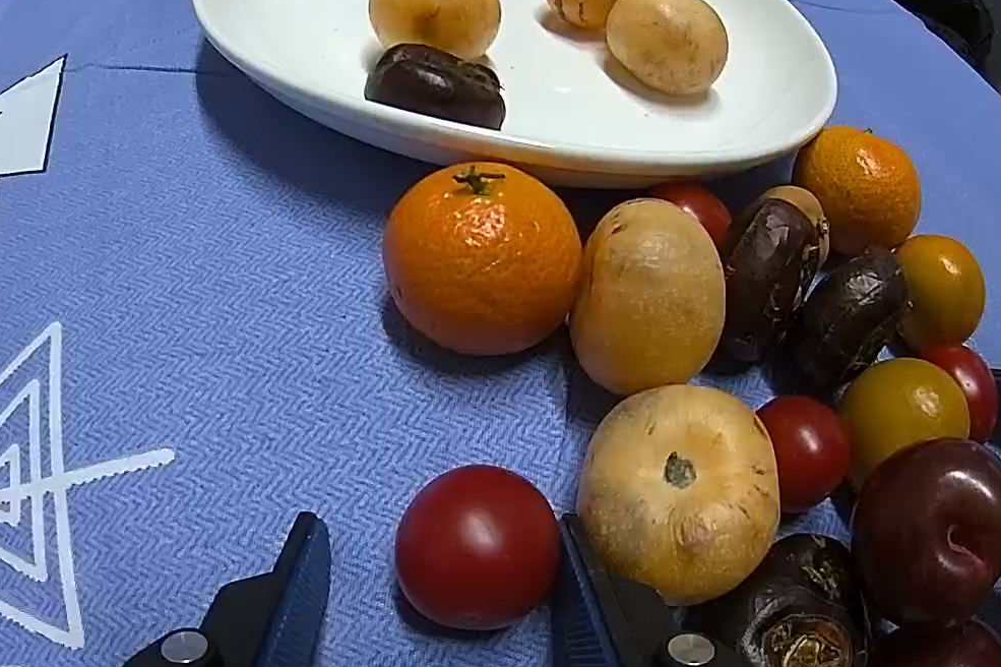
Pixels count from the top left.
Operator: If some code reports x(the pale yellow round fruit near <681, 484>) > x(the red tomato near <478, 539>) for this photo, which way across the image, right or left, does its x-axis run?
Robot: Right
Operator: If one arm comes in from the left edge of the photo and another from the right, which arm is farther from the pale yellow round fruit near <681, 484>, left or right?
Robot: Left
